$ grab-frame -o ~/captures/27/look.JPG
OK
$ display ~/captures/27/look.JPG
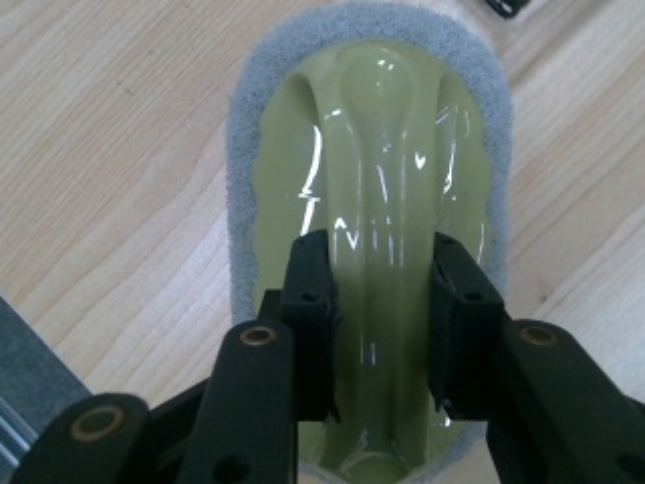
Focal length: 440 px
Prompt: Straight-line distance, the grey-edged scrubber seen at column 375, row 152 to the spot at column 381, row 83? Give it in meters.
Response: 0.014

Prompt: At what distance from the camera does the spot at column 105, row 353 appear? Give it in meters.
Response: 0.187

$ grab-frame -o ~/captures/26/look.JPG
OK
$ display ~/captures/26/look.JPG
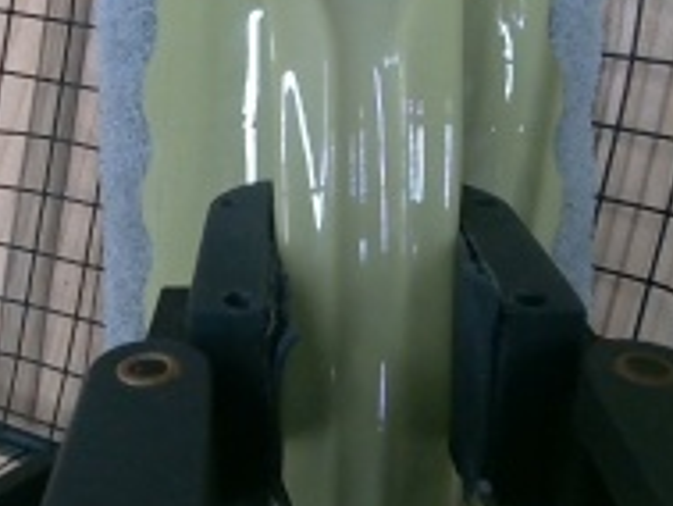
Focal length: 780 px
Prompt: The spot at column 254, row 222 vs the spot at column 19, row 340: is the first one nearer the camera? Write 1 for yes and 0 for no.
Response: 1

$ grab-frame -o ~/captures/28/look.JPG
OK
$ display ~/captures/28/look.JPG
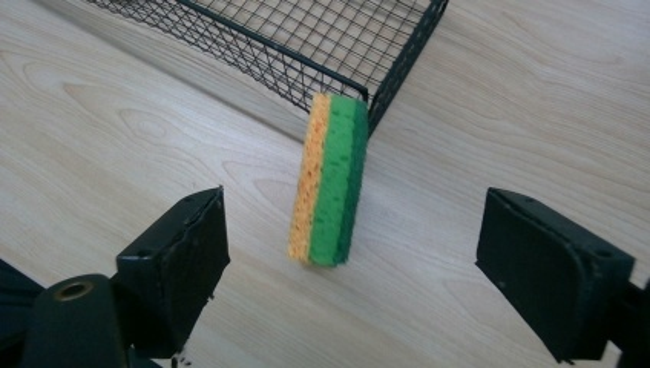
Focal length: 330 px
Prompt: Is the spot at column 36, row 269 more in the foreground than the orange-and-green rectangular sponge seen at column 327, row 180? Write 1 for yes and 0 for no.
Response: 0

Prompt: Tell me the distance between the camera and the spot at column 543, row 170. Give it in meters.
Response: 0.239

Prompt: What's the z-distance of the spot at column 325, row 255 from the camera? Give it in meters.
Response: 0.135

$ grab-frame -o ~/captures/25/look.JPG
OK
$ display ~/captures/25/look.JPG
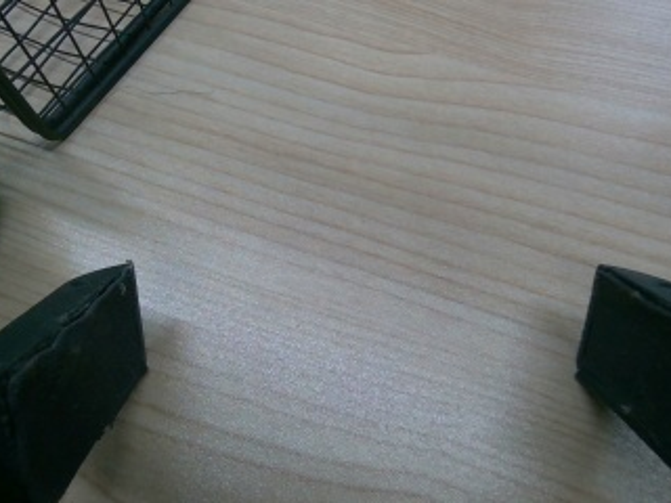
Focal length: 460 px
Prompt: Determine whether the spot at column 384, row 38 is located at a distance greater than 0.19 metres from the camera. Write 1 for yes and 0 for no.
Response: 0

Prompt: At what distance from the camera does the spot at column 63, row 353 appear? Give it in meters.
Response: 0.060

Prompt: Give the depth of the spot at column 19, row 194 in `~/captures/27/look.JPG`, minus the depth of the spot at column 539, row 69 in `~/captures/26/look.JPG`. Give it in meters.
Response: 0.084

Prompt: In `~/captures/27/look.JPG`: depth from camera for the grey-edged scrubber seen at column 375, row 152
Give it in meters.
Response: 0.086

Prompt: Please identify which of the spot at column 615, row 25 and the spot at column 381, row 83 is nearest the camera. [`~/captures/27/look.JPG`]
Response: spot at column 381, row 83

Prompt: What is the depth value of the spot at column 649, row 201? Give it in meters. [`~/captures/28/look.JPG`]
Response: 0.230

